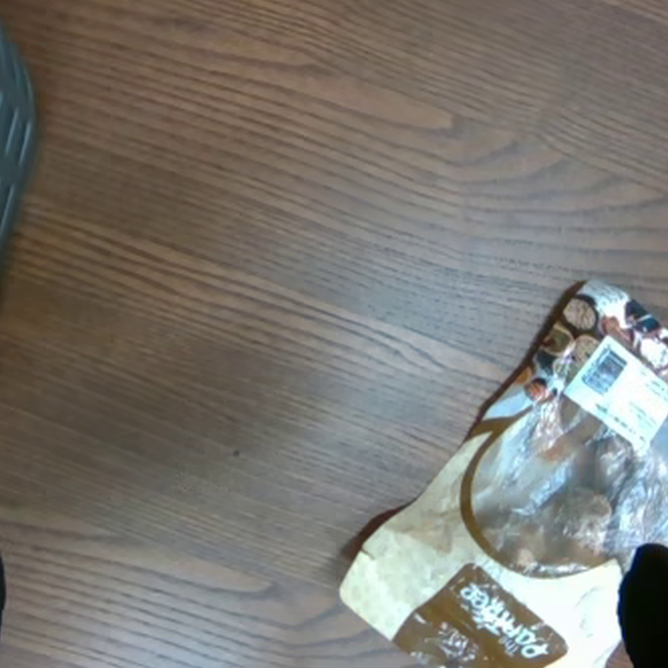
> Panning which way, left or right, would carry the white label @ x=618, y=389 out of view before it ever reaches the centre?
Left.
> Hooking the white label @ x=618, y=389 and towing it leftward across the picture would take it which way, away from the centre or toward the centre?
Toward the centre.
